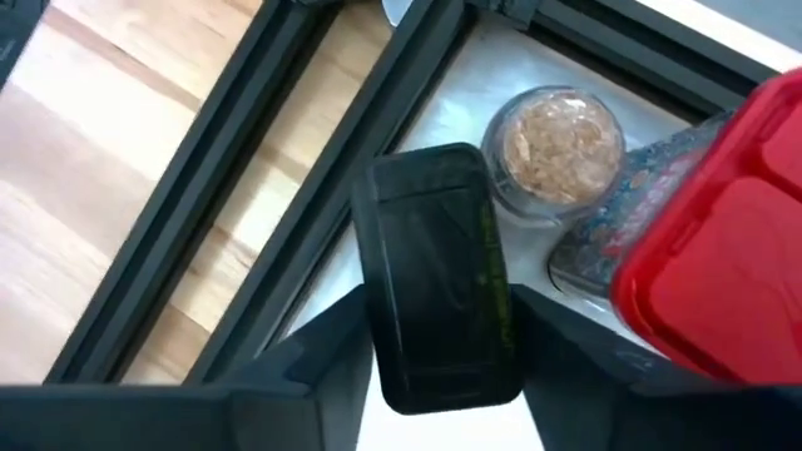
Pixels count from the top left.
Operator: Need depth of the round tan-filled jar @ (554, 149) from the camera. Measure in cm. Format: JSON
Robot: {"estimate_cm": 11.0}
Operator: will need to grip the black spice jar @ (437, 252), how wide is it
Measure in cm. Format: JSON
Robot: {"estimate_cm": 3.1}
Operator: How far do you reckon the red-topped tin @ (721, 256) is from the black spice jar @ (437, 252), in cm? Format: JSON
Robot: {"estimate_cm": 5.8}
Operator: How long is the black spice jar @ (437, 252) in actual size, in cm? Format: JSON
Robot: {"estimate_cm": 5.9}
